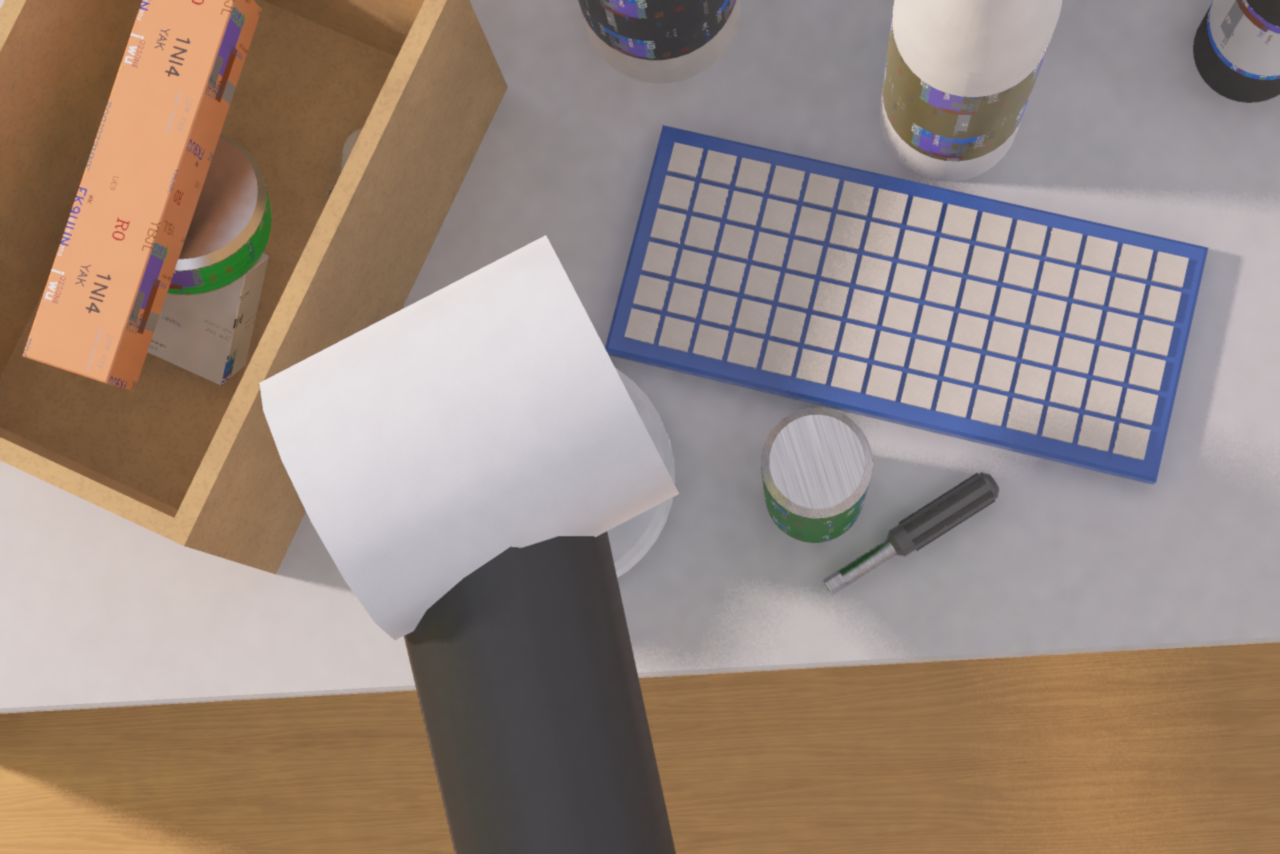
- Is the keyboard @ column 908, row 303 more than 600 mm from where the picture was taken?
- Yes
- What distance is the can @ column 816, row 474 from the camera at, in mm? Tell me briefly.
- 965 mm, roughly.
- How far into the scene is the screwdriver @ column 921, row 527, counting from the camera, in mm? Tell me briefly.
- It's 1074 mm away.
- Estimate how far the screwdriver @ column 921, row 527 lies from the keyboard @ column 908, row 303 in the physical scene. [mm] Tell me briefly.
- My estimate is 120 mm.
